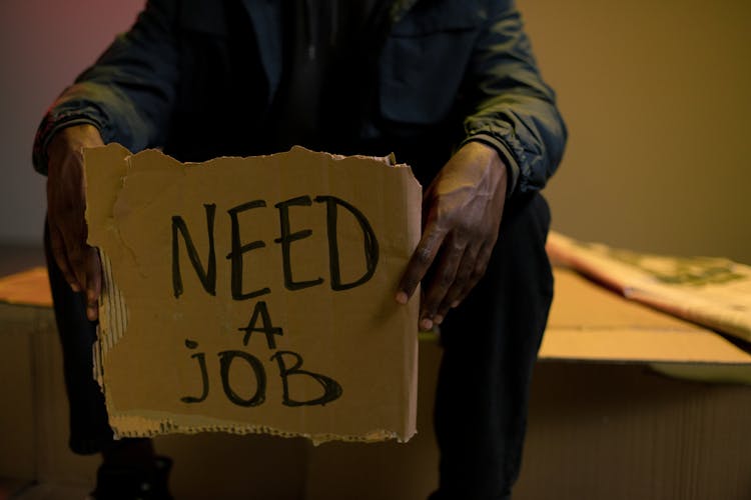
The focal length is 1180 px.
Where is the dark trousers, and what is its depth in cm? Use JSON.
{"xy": [466, 362], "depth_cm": 118.5}
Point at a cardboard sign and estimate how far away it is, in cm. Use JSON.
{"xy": [255, 294], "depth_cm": 100.0}
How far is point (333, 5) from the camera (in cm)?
132.8
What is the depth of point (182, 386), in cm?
102.7
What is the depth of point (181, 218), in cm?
99.2
